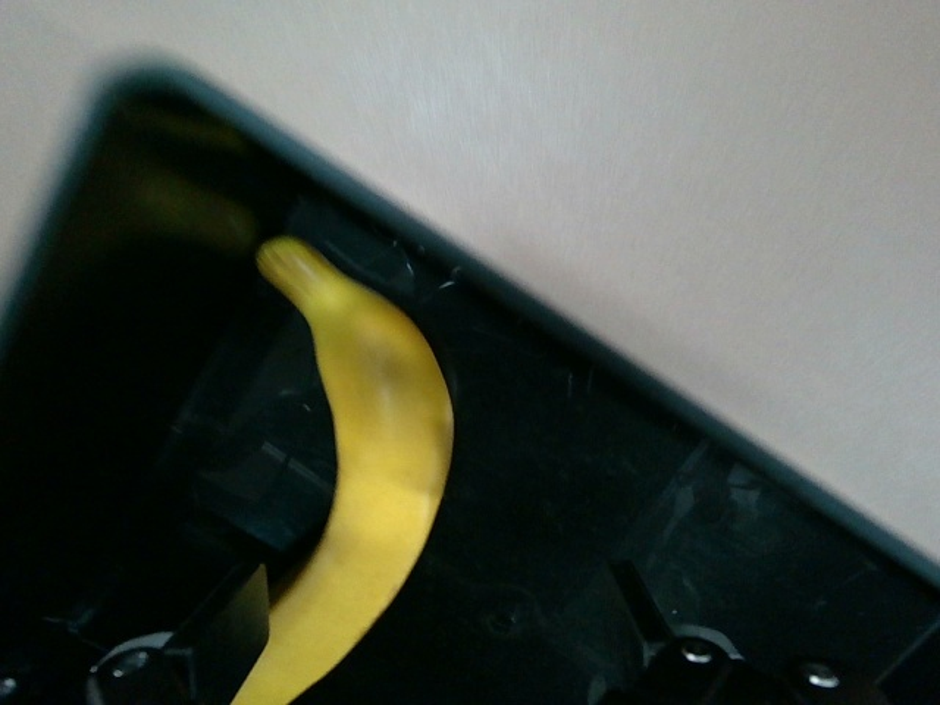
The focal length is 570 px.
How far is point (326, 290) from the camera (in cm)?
18.4
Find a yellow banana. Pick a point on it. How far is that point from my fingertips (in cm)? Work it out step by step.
Where the fingertips would meet: at (438, 574), depth ≈ 16.4 cm
Yellow banana: at (375, 457), depth ≈ 18.2 cm
Forward = object depth - fingertip depth = 18.2 - 16.4 = 1.8 cm
Right of the fingertips ≈ -2.1 cm
Down from the fingertips ≈ -3.1 cm
Total distance = sqrt(forward^2 + right^2 + down^2) = sqrt(1.8^2 + (-2.1)^2 + (-3.1)^2) = 4.2 cm
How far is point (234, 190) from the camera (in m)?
0.162
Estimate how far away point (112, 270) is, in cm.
13.8
